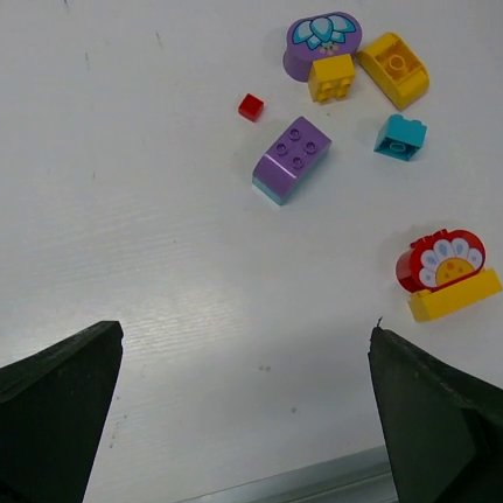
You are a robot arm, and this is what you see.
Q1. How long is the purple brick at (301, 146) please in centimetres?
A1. 6 cm.

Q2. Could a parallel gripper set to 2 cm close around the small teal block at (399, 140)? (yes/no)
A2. No.

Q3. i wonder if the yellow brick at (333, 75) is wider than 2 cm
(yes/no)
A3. Yes.

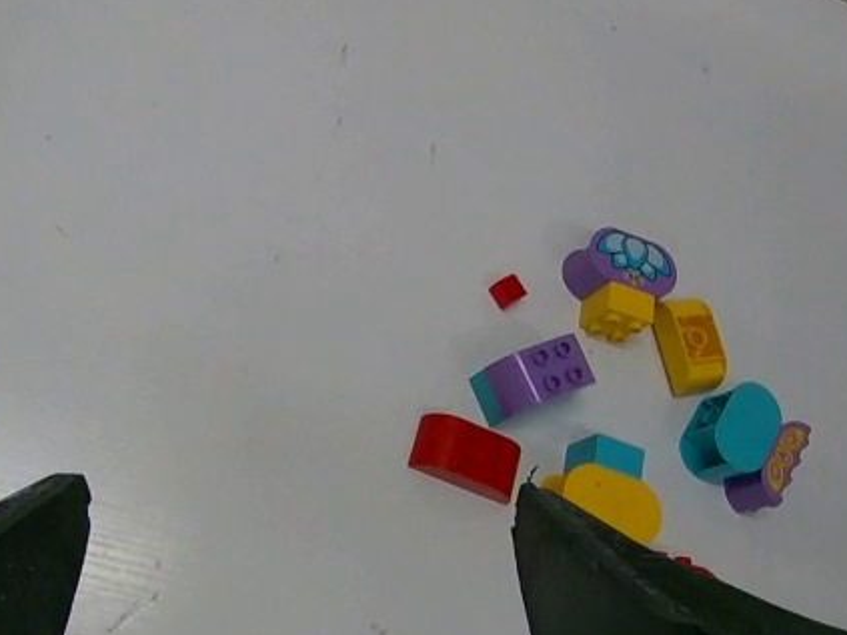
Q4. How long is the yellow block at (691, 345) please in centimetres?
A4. 6 cm.

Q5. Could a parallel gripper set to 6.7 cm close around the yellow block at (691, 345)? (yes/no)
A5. Yes.

